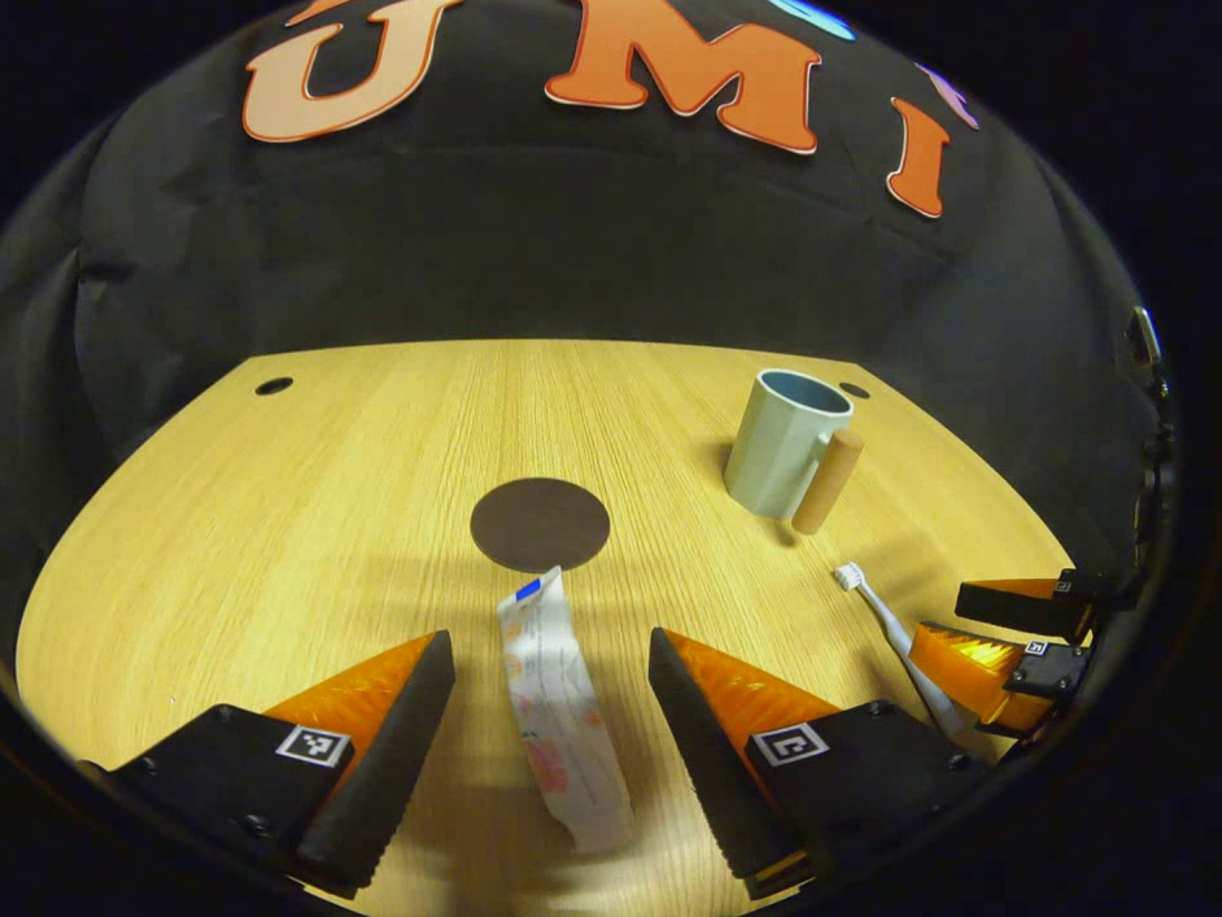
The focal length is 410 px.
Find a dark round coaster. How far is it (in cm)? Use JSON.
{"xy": [541, 524], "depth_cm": 26.0}
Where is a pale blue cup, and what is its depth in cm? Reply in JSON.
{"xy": [784, 440], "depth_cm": 24.3}
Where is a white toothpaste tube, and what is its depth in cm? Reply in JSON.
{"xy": [559, 711], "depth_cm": 14.4}
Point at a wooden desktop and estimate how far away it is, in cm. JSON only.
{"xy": [265, 533], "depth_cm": 23.5}
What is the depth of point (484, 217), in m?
0.450
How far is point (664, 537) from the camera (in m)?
0.256
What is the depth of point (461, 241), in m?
0.472
